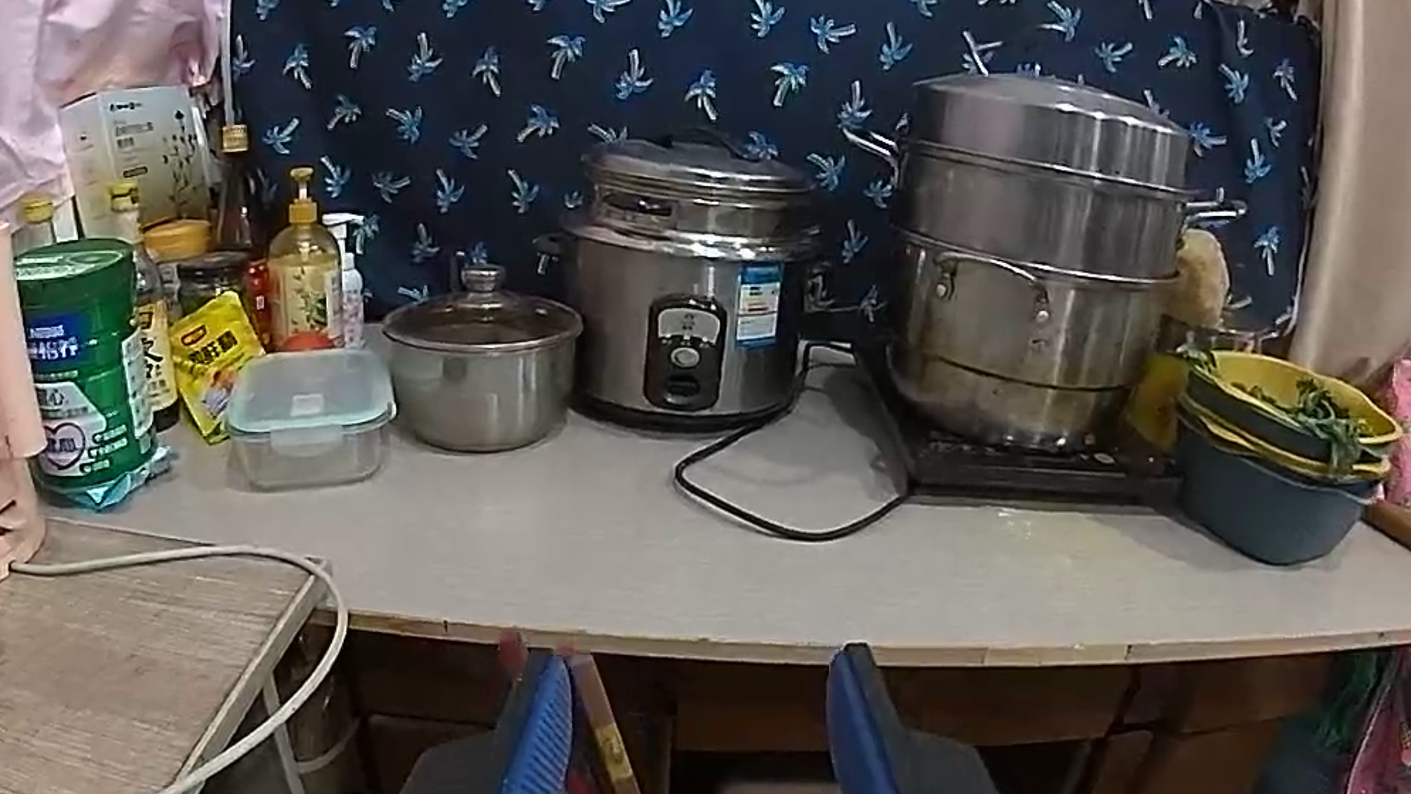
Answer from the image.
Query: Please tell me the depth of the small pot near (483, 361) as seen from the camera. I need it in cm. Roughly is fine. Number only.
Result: 75
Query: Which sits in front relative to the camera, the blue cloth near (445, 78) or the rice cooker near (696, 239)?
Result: rice cooker
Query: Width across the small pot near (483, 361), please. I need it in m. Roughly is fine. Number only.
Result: 0.17
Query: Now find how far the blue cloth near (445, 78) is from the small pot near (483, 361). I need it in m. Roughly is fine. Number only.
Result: 0.46
